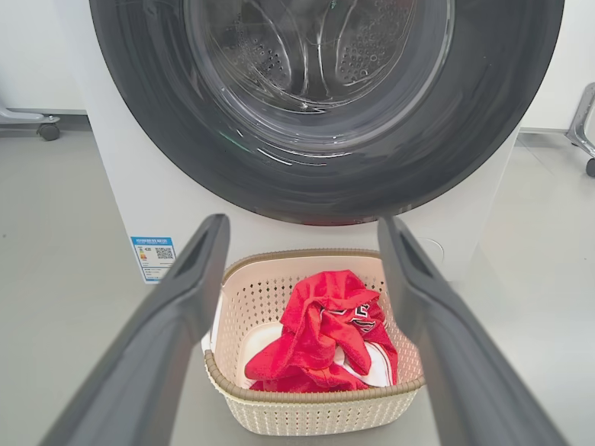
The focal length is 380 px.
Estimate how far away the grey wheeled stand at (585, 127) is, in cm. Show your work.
Physical size ≈ 23.7 cm
Endpoints: (580, 99), (594, 177)
Size in the image = √((594 − 580)² + (177 − 99)²) = 79 px
Distance = focal length × physical size / size in the image = 380 × 23.7 / 79 = 114.0 cm
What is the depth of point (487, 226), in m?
0.850
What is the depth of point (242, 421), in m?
0.433
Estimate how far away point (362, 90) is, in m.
0.493
